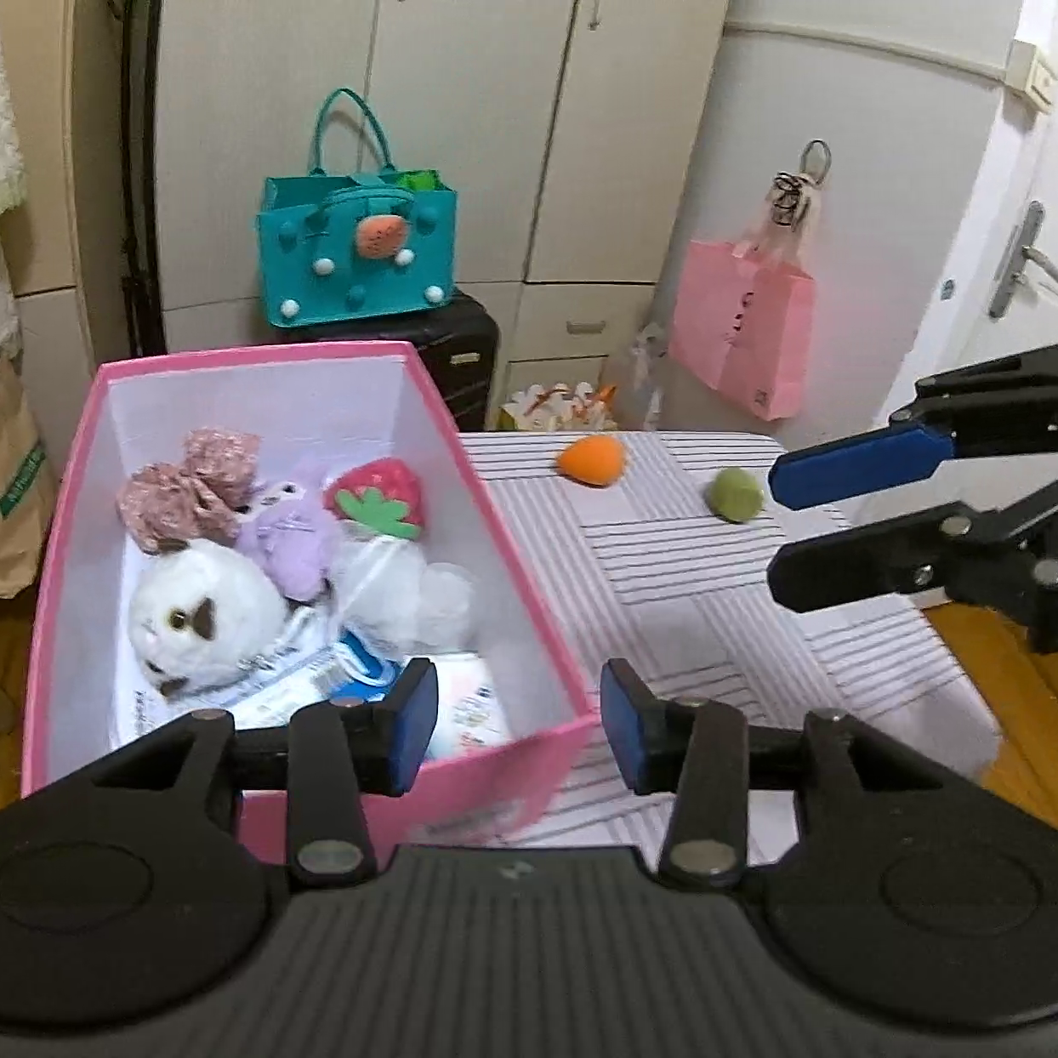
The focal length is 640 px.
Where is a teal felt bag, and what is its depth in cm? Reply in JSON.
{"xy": [361, 243], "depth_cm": 80.7}
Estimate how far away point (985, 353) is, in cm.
84.2
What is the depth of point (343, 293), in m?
0.88
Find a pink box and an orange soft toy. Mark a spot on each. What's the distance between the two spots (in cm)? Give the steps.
Pink box: at (346, 405), depth ≈ 40.7 cm
Orange soft toy: at (592, 458), depth ≈ 48.8 cm
Gap in the image plane ≈ 17.4 cm
Depth gap = 48.8 - 40.7 = 8.1 cm
Total distance = √(gap in the image plane² + depth gap²) = √(17.4² + 8.1²) = 19.2 cm
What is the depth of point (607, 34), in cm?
89.5
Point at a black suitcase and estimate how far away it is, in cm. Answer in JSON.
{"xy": [455, 339], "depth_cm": 98.2}
